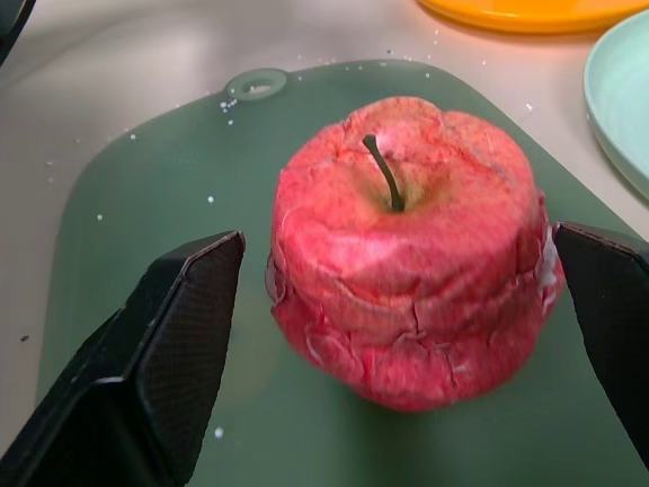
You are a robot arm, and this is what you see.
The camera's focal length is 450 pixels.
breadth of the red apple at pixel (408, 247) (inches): 3
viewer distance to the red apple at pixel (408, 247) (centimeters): 9
